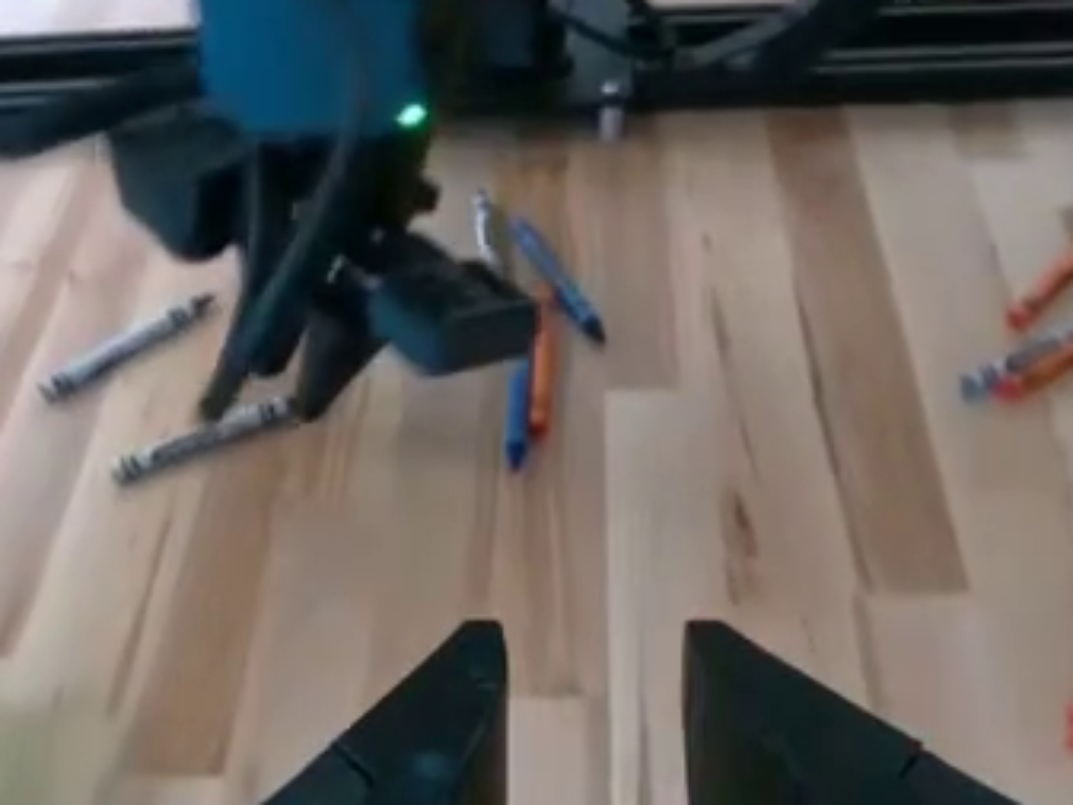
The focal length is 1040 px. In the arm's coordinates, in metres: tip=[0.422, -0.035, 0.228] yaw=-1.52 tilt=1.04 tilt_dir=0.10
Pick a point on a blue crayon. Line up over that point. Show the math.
Blue crayon: pixel (571, 297)
Going straight down, the gripper lands: below the image
Offset right in the image ~ -0.001 m
Offset up in the image ~ 0.316 m
Image right, in the arm's axes = (cos(yaw), sin(yaw)) = (cos(-1.52), sin(-1.52)) = (0.051, -0.999)
Image up, in the arm's axes = (-sin(yaw), cos(yaw)) = (0.999, 0.051)
Move = offset right * image right + offset up * image up = -0.001 * (0.051, -0.999) + 0.316 * (0.999, 0.051) = (0.316, 0.017) m
Target = tip + move = (0.422, -0.035) + (0.316, 0.017) = (0.738, -0.018) m
Length of the move = sqrt(0.316**2 + 0.017**2) = 0.316 m
Lined up to begin with (within 0.02 m)? 0.316 >= 0.02, so no
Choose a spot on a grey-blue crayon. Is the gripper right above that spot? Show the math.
Grey-blue crayon: pixel (81, 373)
Going straight down, the gripper lands: below the image
Offset right in the image ~ -0.223 m
Offset up in the image ~ 0.284 m
Image right, in the arm's axes = (cos(yaw), sin(yaw)) = (cos(-1.52), sin(-1.52)) = (0.051, -0.999)
Image up, in the arm's axes = (-sin(yaw), cos(yaw)) = (0.999, 0.051)
Move = offset right * image right + offset up * image up = -0.223 * (0.051, -0.999) + 0.284 * (0.999, 0.051) = (0.272, 0.237) m
Target = tip + move = (0.422, -0.035) + (0.272, 0.237) = (0.694, 0.202) m
Length of the move = sqrt(0.272**2 + 0.237**2) = 0.361 m
Lined up (within 0.02 m)? 0.361 >= 0.02, so no
